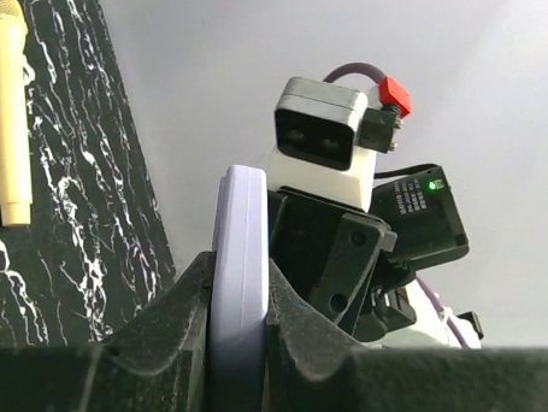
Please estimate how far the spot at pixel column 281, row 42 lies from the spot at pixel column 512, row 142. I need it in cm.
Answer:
They're about 38.6 cm apart.
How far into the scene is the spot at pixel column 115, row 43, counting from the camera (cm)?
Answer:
77.5 cm, roughly.
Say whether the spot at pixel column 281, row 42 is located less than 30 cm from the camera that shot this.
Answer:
no
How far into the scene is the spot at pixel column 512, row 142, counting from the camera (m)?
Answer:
0.729 m from the camera.
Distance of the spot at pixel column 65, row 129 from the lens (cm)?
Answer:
The camera is 58.0 cm from the spot at pixel column 65, row 129.
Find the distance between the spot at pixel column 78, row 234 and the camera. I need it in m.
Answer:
Somewhere near 0.562 m.
